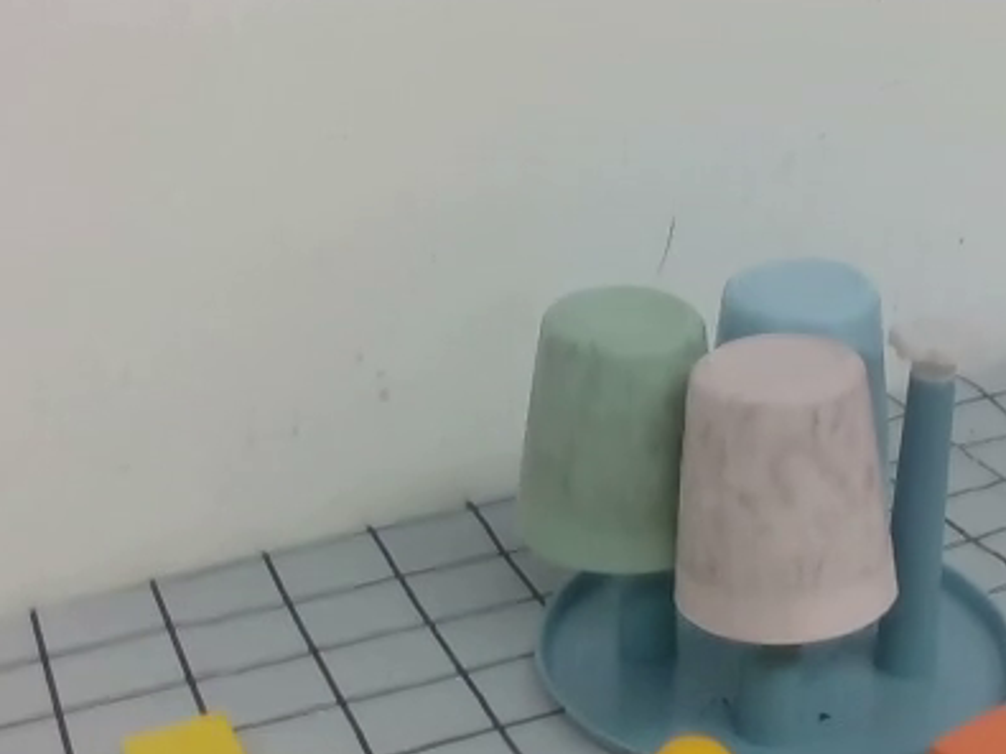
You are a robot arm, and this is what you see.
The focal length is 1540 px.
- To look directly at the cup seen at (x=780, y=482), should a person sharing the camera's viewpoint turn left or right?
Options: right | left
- right
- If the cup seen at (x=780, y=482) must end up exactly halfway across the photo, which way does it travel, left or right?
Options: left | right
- left
